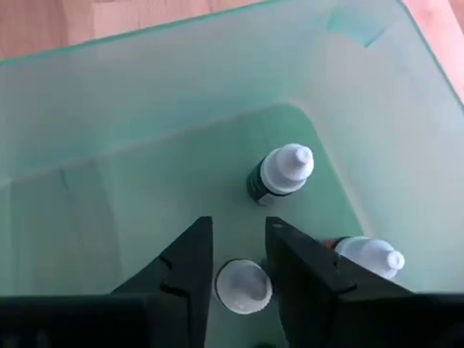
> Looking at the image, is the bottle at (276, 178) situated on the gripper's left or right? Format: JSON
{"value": "right"}
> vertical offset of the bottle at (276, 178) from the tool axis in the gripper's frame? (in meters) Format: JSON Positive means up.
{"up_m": 0.012}
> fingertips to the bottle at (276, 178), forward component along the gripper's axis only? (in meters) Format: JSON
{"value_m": 0.018}
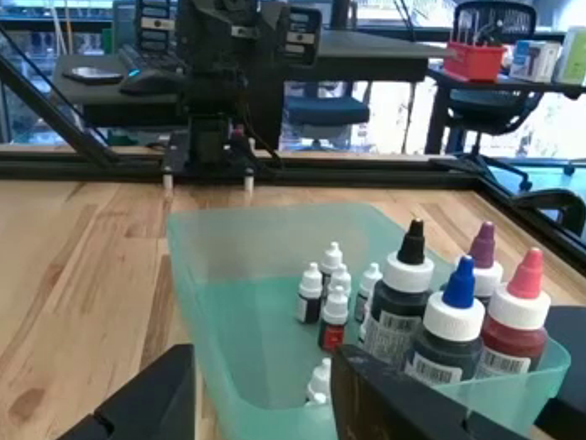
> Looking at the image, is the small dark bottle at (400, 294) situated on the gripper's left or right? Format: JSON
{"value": "right"}
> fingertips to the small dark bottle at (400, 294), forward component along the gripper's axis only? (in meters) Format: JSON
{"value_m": 0.194}
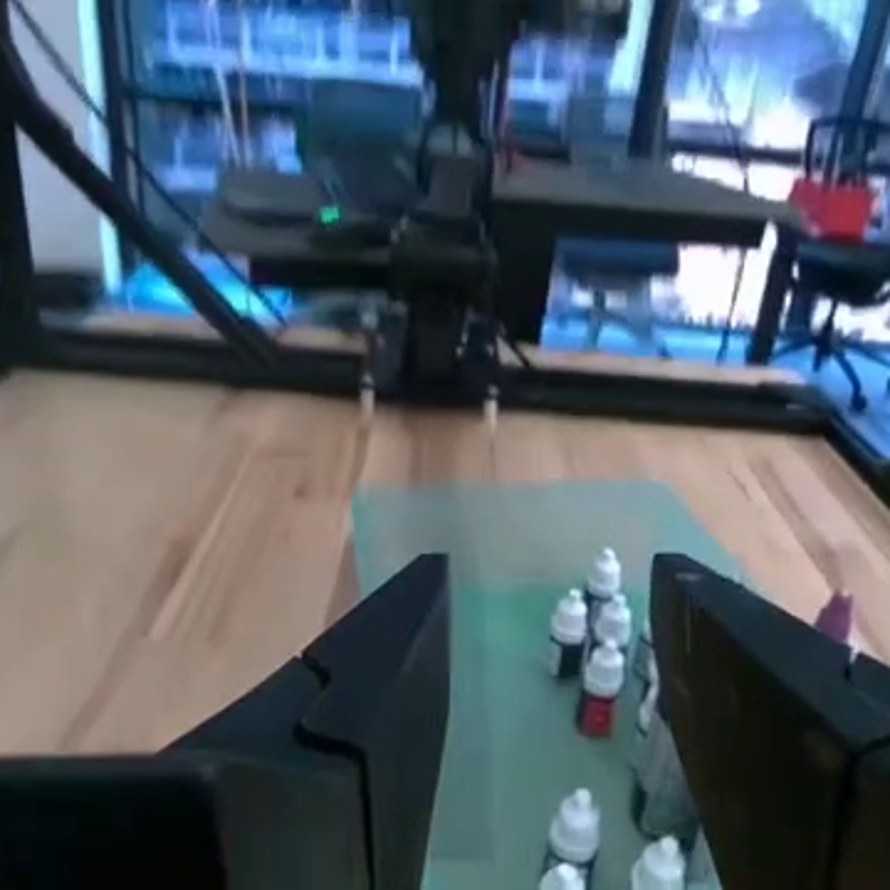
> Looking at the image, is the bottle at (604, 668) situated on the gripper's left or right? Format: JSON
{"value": "right"}
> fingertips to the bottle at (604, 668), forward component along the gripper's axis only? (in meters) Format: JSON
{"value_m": 0.214}
